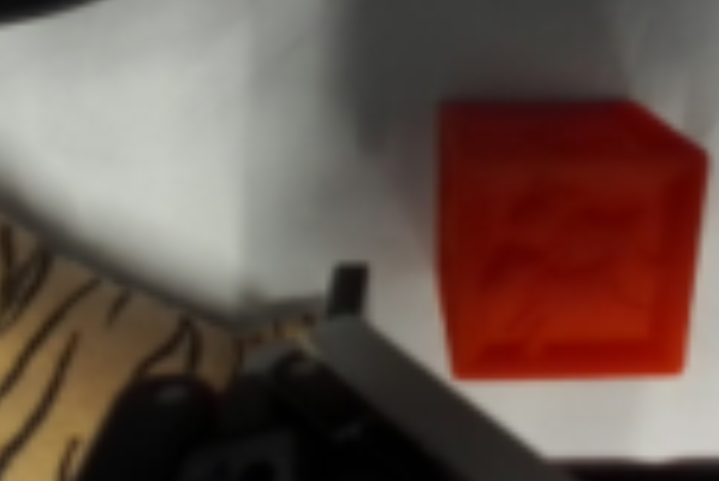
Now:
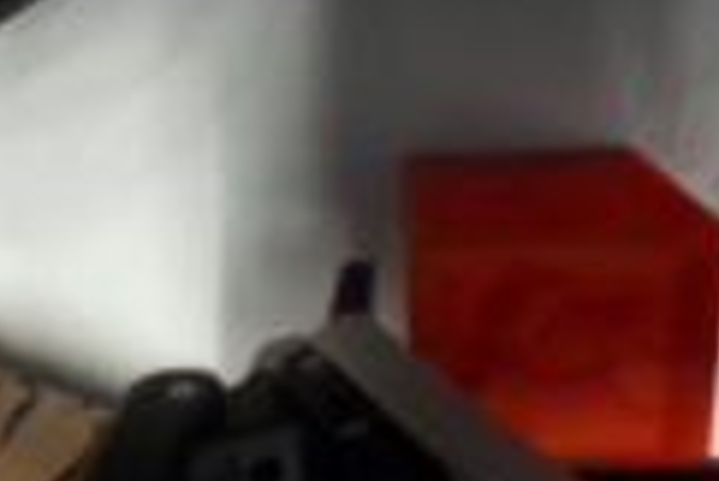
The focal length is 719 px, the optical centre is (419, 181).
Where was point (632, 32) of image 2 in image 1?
[634, 0]
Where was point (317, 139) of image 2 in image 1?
[367, 84]
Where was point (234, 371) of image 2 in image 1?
[288, 282]
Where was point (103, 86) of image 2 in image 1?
[191, 34]
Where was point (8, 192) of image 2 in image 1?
[107, 122]
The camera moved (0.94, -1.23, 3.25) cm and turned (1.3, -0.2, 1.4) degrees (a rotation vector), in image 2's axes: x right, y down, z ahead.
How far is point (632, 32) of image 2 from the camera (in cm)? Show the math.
In image 1: (634, 0)
Lens distortion: small
Corrected for the turn = (634, 0) rotated by (-1.3, 0.2, -1.4) degrees = (631, 12)
Shift in y = 12 - 32 = -20 px
Pixels from centre = 12 - 181 = -169 px
Depth = (focal length · move down - pixels from centre · move ahead) / shift = (719 · (-1.23) - (-169) · 3.25) / (-20) = (-884.37 - (-549.25)) / (-20) = -335.12 / (-20) = 16.8 cm
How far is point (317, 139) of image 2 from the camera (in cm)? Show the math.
In image 1: (367, 84)
Lens distortion: small
Corrected for the turn = (367, 84) rotated by (-1.3, 0.2, -1.4) degrees = (368, 102)
Shift in x = 368 - 317 = 51 px
Pixels from centre = 368 - 419 = -51 px
Depth = (focal length · move right - pixels from centre · move ahead) / shift = (719 · 0.94 - (-51) · 3.25) / 51 = (675.86 - (-165.75)) / 51 = 841.61 / 51 = 16.5 cm
